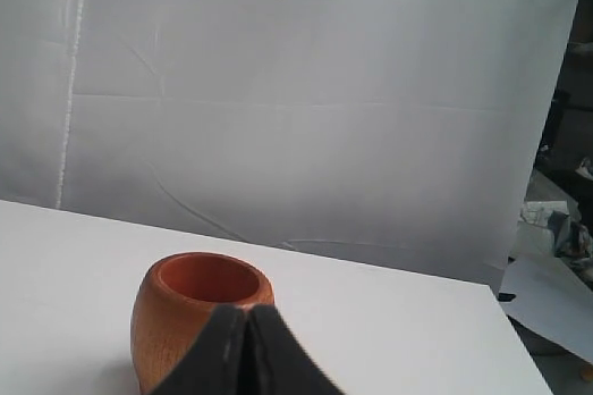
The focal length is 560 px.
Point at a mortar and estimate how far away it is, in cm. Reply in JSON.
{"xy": [181, 310], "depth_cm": 36.4}
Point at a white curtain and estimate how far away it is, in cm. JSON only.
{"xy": [330, 115], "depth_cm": 75.9}
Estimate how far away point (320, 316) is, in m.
0.59
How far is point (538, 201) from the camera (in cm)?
284.7
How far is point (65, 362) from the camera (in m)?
0.46
